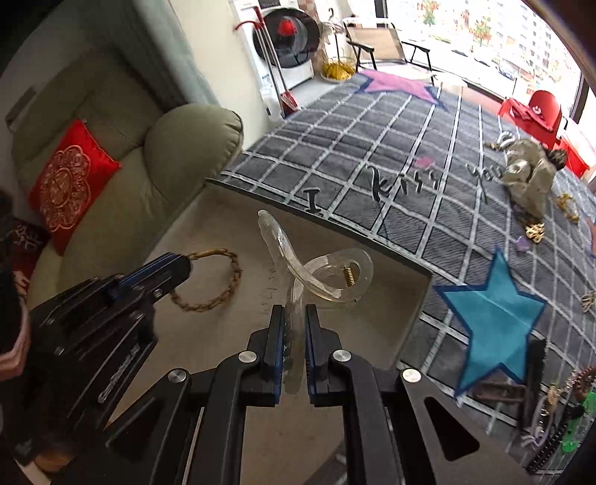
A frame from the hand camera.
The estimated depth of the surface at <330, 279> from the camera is 118 mm.
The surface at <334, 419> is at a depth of 121 mm.
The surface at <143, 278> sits 121 mm from the camera.
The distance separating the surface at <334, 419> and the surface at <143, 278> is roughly 153 mm.
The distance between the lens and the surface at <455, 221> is 167 mm.
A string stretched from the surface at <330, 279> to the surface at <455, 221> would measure 144 mm.
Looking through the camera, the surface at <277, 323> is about 99 mm away.
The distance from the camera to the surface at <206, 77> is 632 mm.
